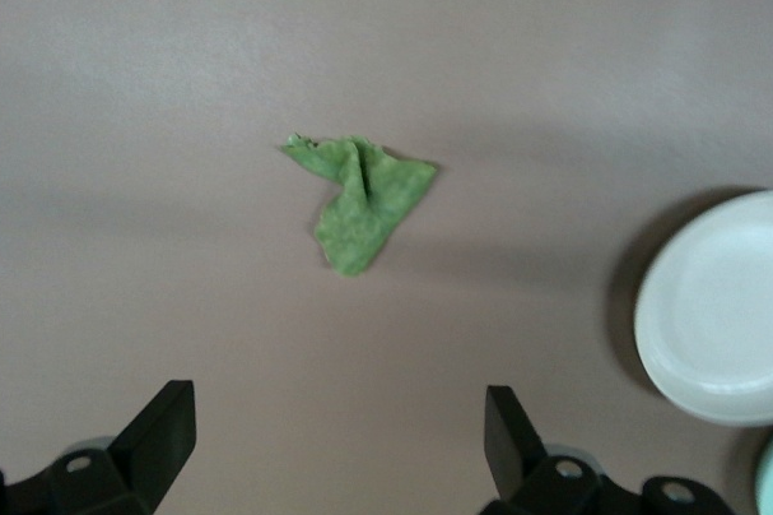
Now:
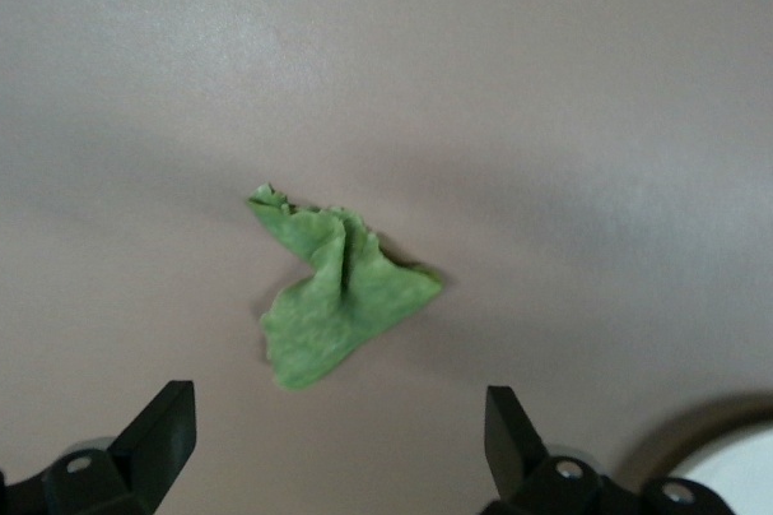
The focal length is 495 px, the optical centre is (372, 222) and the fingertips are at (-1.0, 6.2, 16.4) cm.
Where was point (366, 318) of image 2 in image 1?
[388, 207]
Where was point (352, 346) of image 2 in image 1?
[385, 233]
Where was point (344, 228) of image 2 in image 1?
[356, 147]
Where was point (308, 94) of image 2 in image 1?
[307, 61]
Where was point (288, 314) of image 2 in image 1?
[333, 220]
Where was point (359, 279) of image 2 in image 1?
[375, 178]
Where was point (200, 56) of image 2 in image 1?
[225, 55]
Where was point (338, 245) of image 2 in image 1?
[354, 159]
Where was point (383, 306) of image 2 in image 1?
[398, 195]
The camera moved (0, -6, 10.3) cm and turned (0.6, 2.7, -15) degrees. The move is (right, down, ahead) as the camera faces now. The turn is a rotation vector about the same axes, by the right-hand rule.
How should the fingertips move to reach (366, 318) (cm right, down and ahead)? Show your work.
Match in image 1: (388, 207)
Lens distortion: small
Corrected for the turn = (388, 207) rotated by (-0.6, -2.7, 15) degrees = (368, 214)
Shift in y = 214 − 318 = -104 px
Pixels from centre = 214 − 222 = -8 px
Depth = (focal length × move down − pixels from centre × move ahead) ÷ shift = (495 × (-6) − (-8) × 10.3) ÷ (-104) = (-2970 − (-82.4)) ÷ (-104) = -2887.6 ÷ (-104) = 27.8 cm
Right of the camera = (x − centre x) × depth ÷ focal length = (366 − 372) × 27.8 ÷ 495 = -0.3 cm
Down from the camera = (y − centre y) × depth ÷ focal length = (318 − 222) × 27.8 ÷ 495 = 5.4 cm
Offset = (right, down, depth) − fingertips = (-0.3, 5.4, 27.8) − (-1.0, 6.2, 16.4) = (0.7, -0.8, 11.4) cm
Would closing now pinch that exact spot? no
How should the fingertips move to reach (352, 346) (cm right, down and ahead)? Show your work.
Match in image 1: (385, 233)
Lens distortion: small
Corrected for the turn = (385, 233) rotated by (-0.6, -2.7, 15) degrees = (358, 238)
Shift in y = 238 − 346 = -108 px
Pixels from centre = 238 − 222 = 16 px
Depth = (focal length × move down − pixels from centre × move ahead) ÷ shift = (495 × (-6) − 16 × 10.3) ÷ (-108) = (-2970 − 164.8) ÷ (-108) = -3134.8 ÷ (-108) = 29.0 cm
Right of the camera = (x − centre x) × depth ÷ focal length = (352 − 372) × 29.0 ÷ 495 = -1.2 cm
Down from the camera = (y − centre y) × depth ÷ focal length = (346 − 222) × 29.0 ÷ 495 = 7.3 cm
Offset = (right, down, depth) − fingertips = (-1.2, 7.3, 29.0) − (-1.0, 6.2, 16.4) = (-0.2, 1.1, 12.6) cm
Would closing now pinch that exact spot? no
